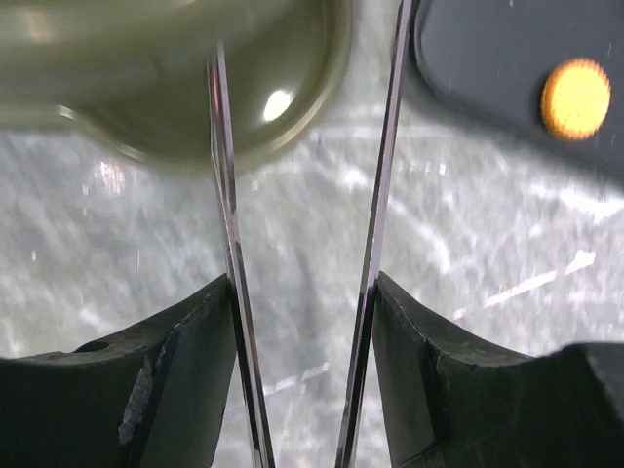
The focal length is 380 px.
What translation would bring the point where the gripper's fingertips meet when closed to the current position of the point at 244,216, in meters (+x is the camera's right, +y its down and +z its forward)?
(-0.039, -0.027, 0.075)

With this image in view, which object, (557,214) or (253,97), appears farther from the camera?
(557,214)

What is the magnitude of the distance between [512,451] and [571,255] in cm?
28.6

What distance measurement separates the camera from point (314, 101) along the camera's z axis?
211 mm

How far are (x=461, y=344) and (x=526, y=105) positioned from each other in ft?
0.758

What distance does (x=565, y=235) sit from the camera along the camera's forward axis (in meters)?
0.277

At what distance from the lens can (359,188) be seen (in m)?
0.237

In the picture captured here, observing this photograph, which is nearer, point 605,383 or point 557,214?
point 605,383

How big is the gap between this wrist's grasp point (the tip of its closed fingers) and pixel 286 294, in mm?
91

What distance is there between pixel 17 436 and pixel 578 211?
32.5 cm

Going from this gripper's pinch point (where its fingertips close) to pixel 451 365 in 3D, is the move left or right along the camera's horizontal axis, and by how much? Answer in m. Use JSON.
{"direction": "right", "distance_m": 0.027}

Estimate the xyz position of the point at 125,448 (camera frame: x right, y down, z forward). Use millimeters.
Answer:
(-34, 38, 67)

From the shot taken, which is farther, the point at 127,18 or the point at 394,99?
the point at 394,99

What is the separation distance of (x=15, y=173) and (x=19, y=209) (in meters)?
0.019

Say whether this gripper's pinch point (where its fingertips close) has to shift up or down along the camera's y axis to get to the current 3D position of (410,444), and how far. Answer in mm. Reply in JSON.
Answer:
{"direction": "down", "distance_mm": 28}

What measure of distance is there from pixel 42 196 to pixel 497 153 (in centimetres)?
27.2

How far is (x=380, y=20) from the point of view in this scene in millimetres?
225

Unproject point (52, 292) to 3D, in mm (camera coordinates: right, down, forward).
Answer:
(-146, 33, 207)

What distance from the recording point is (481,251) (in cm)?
26.3

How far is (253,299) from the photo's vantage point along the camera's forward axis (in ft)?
0.763

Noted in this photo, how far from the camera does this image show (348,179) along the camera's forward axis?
0.235 meters

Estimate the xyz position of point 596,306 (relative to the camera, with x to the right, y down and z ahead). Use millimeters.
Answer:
(214, 58, 293)

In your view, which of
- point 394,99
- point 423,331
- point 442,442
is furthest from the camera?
point 394,99

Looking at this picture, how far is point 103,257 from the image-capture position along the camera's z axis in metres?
0.210

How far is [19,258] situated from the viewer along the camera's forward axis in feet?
0.660

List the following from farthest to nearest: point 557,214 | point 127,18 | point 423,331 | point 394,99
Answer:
point 557,214 > point 394,99 > point 127,18 > point 423,331
